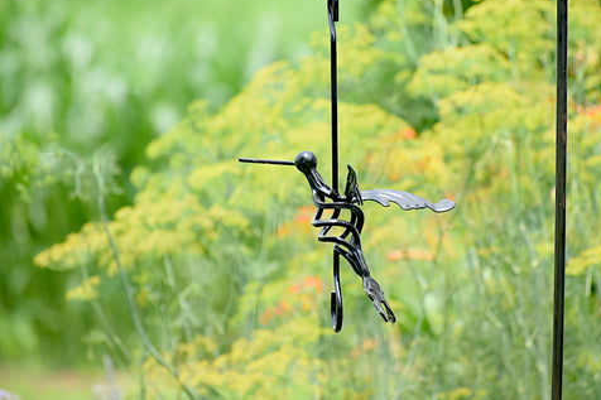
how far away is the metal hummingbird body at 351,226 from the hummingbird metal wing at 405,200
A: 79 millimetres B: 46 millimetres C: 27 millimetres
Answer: B
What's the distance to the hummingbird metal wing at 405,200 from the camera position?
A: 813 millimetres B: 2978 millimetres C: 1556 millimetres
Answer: A
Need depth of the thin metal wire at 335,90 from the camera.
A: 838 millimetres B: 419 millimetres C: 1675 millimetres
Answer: A
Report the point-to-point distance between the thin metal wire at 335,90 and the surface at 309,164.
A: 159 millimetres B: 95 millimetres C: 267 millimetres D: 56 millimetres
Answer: D
